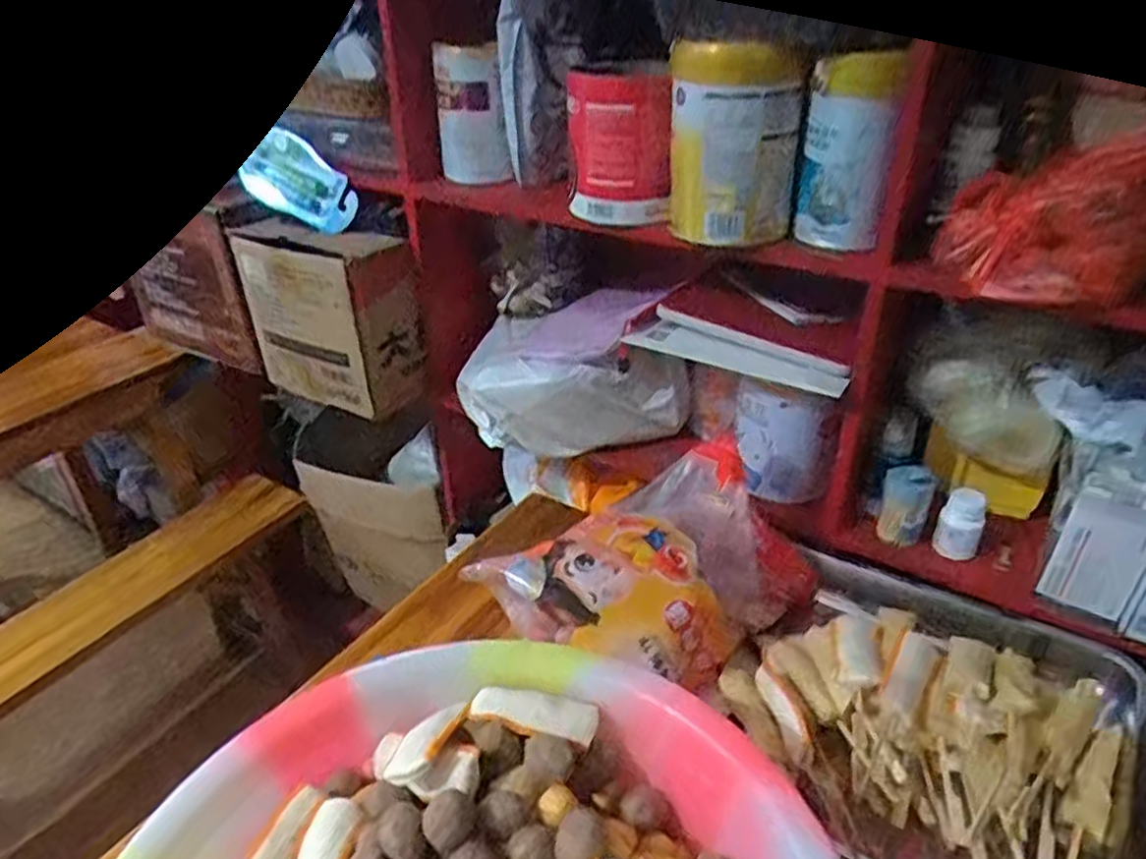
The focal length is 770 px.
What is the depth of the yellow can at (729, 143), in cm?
72.1
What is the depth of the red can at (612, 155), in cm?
79.4
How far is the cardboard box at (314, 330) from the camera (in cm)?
109.8
